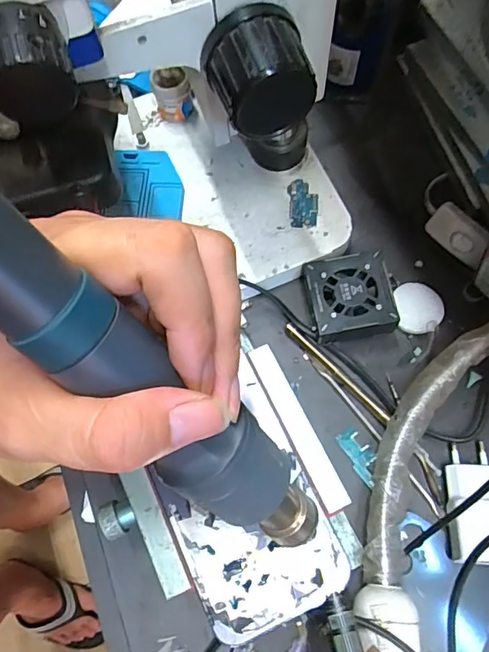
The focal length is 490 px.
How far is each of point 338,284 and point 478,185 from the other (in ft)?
0.424

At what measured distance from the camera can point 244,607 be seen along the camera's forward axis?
24.8 centimetres

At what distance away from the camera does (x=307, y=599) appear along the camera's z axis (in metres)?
0.248

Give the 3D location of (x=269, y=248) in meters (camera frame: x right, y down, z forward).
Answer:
(0.018, -0.057, 0.364)

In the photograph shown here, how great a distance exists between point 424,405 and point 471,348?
0.164ft

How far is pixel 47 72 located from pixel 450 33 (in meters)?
0.311

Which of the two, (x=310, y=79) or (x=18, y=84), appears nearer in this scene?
(x=18, y=84)

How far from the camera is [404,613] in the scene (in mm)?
265

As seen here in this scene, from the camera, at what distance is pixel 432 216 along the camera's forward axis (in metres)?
0.370

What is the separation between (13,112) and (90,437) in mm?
126

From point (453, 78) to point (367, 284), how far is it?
173 millimetres

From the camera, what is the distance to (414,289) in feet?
1.199

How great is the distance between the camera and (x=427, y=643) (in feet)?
0.962

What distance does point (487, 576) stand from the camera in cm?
30.5

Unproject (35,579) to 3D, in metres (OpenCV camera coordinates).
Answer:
(-0.399, 0.484, 0.942)

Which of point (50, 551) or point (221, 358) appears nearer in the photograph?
point (221, 358)

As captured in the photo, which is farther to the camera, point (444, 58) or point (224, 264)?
point (444, 58)

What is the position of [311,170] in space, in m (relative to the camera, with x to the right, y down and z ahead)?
(0.052, -0.120, 0.381)

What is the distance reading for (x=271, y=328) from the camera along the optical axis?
1.216ft

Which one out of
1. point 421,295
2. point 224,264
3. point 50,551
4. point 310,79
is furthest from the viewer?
point 50,551

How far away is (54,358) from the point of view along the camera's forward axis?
0.138 m

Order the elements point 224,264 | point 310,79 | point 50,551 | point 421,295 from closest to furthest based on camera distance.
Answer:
point 224,264, point 310,79, point 421,295, point 50,551

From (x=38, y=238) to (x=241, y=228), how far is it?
24.8cm
